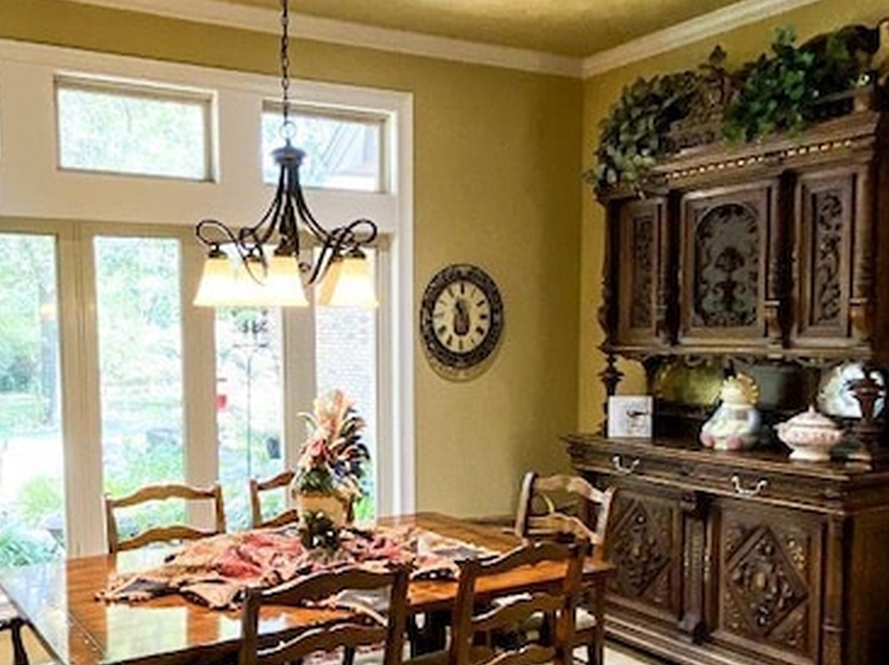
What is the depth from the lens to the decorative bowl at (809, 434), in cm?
377.9
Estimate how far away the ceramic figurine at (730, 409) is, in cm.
419.5
